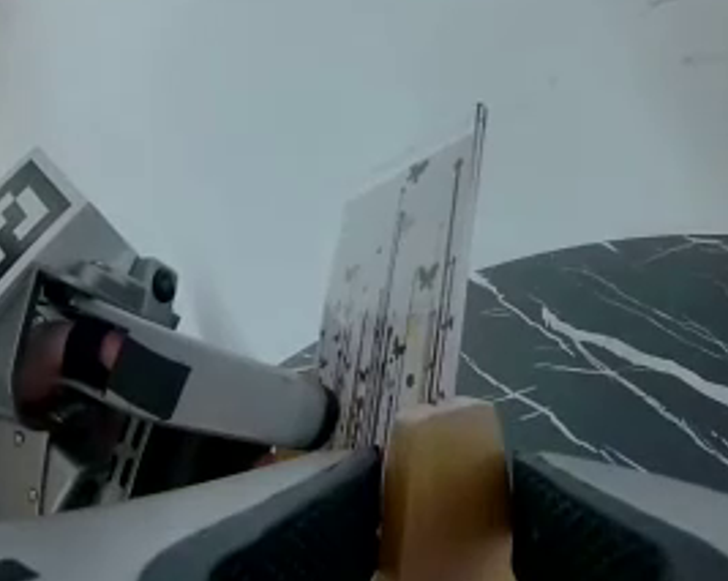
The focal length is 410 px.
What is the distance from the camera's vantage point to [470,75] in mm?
500

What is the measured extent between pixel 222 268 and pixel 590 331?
903mm

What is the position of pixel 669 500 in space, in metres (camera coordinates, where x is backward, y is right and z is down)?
(-0.064, 0.059, 0.044)

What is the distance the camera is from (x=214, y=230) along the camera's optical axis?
38.92 inches

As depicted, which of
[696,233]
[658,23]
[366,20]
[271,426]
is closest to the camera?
[271,426]

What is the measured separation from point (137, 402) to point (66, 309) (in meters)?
0.044

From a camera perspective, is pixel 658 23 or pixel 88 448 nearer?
pixel 88 448

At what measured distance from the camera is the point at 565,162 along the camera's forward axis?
47.8 centimetres

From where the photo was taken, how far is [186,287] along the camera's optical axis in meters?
1.207

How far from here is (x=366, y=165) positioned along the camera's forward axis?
26.02 inches

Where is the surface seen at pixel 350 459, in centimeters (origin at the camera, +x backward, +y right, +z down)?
(-10.4, -0.4, 4.3)

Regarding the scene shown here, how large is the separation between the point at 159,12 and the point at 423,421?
41.93 inches

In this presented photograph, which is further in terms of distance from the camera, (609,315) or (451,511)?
(609,315)

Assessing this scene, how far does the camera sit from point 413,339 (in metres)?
0.119

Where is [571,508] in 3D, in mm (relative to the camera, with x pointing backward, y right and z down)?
(-78, 43, 49)

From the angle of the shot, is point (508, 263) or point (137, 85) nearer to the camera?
point (508, 263)

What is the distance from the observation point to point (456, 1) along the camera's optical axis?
0.462 meters

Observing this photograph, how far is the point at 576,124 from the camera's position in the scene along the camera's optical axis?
448 millimetres

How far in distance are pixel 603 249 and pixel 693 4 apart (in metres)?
0.324

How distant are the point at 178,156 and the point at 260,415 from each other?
3.245 feet

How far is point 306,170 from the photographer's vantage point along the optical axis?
73.9 cm

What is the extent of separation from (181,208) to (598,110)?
977 mm

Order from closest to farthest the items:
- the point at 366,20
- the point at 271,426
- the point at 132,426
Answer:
the point at 271,426, the point at 132,426, the point at 366,20
